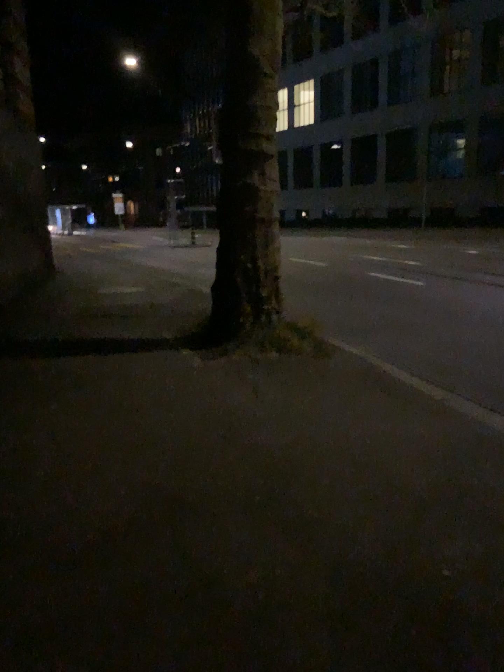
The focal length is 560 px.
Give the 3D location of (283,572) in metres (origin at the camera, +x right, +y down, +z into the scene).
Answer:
(0.14, 1.05, 2.42)

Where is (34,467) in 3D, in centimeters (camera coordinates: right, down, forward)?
(-132, 84, 342)

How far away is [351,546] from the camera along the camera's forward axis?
263 centimetres

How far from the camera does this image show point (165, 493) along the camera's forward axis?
312 cm

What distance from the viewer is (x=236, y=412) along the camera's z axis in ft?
14.4

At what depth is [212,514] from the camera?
2904 mm

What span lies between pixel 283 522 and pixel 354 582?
55 centimetres

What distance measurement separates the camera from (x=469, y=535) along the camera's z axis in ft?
8.96

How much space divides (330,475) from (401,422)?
3.67ft

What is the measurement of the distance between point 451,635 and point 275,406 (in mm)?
2572

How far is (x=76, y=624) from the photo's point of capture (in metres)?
2.10

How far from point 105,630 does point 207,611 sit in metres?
0.38

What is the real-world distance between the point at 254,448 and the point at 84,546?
4.58 feet

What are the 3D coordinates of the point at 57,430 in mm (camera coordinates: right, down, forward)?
(-1372, 724, 3994)

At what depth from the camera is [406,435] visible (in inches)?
158

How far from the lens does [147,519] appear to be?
284 cm

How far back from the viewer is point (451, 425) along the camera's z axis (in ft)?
13.9
